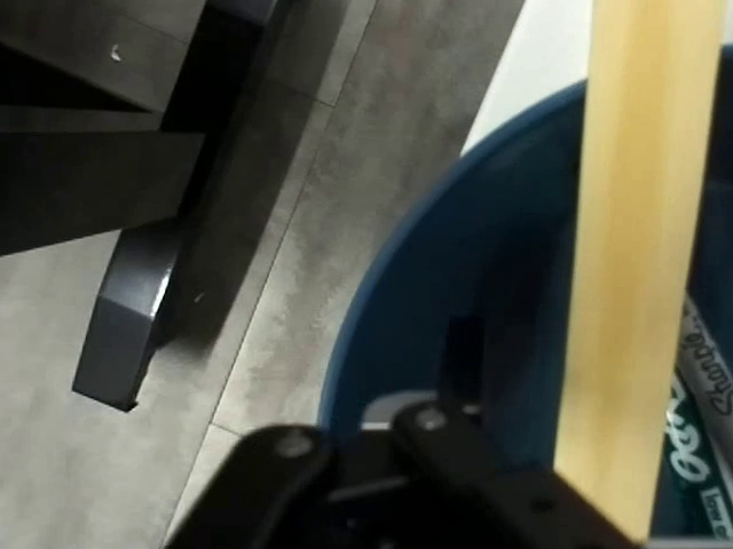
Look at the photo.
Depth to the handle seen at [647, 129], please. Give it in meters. Looks like 0.140 m.
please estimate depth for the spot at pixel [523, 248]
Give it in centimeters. It's 20.2 cm away.
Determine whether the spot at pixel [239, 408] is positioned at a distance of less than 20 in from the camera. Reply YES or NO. NO.
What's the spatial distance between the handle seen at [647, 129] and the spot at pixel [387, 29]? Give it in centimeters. Best guess: 93.3 cm.
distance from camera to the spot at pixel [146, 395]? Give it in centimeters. It's roughly 117.8 cm from the lens.
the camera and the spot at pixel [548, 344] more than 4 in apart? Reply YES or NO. YES.
